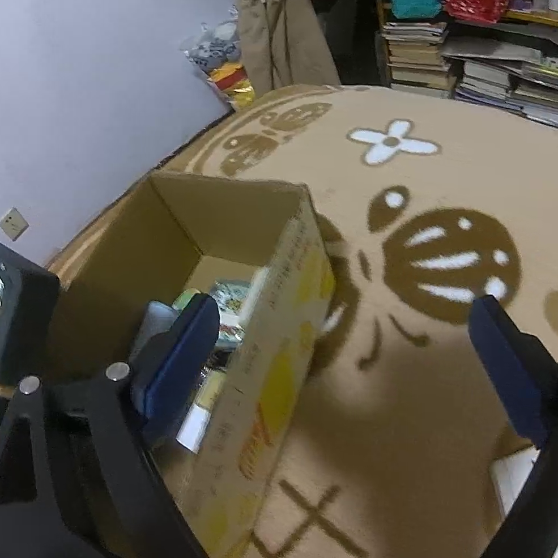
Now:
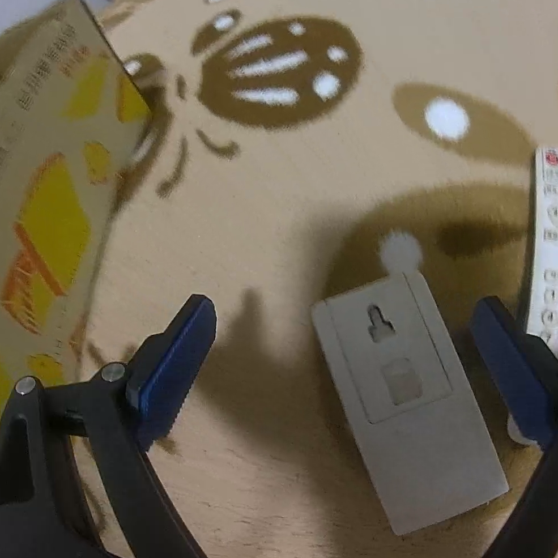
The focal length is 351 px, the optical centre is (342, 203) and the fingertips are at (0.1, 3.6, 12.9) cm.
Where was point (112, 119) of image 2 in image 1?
[317, 298]
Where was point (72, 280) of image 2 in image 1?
[278, 433]
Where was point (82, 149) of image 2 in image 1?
[299, 330]
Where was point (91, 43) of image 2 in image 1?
[311, 234]
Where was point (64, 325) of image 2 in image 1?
[266, 467]
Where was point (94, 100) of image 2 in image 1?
[309, 286]
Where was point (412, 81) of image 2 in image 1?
[556, 289]
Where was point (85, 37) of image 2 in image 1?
[309, 229]
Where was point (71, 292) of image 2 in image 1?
[276, 442]
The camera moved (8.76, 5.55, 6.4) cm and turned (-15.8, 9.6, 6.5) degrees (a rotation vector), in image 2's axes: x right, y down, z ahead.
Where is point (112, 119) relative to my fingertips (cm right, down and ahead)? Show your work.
Match in image 1: (317, 298)
Lens distortion: too large to triangulate
Depth ≈ 17.7 cm
Right of the camera ≈ -14.2 cm
Down from the camera ≈ -5.2 cm
From the fingertips = (right, down, depth) − fingertips = (-14.2, -5.2, 17.7) − (0.1, 3.6, 12.9) = (-14.3, -8.8, 4.8) cm
Between the fingers? no
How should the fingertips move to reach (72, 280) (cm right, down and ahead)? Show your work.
Match in image 1: (278, 433)
Lens distortion: too large to triangulate
Depth ≈ 14.6 cm
Right of the camera ≈ -14.8 cm
Down from the camera ≈ 4.2 cm
From the fingertips = (right, down, depth) − fingertips = (-14.8, 4.2, 14.6) − (0.1, 3.6, 12.9) = (-14.9, 0.6, 1.7) cm
Between the fingers? no
